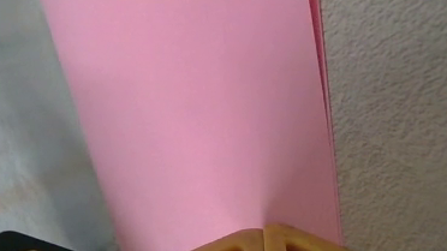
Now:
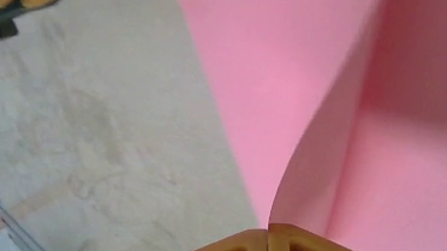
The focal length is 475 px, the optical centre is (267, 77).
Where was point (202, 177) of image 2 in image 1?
out of view
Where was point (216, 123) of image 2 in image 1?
out of view
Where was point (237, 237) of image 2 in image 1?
on the gripper
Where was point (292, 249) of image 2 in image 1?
on the gripper
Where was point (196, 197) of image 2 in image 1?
out of view
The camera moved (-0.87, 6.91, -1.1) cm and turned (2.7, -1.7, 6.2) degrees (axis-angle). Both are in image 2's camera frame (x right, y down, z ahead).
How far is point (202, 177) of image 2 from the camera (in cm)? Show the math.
In image 1: out of view, so can't triangulate
Depth by eye ≈ 19.1 cm
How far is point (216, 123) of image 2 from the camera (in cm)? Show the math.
In image 1: out of view, so can't triangulate
Depth by eye ≈ 16.8 cm
